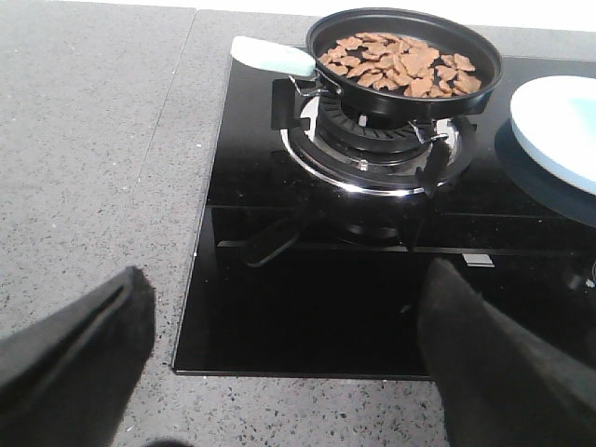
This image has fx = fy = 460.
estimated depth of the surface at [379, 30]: 45.0 cm.
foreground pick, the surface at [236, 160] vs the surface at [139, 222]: The surface at [139, 222].
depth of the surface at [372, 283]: 32.1 cm.
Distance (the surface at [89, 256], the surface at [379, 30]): 33.1 cm.
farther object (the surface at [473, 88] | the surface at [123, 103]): The surface at [123, 103].
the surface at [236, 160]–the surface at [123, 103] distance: 14.7 cm.
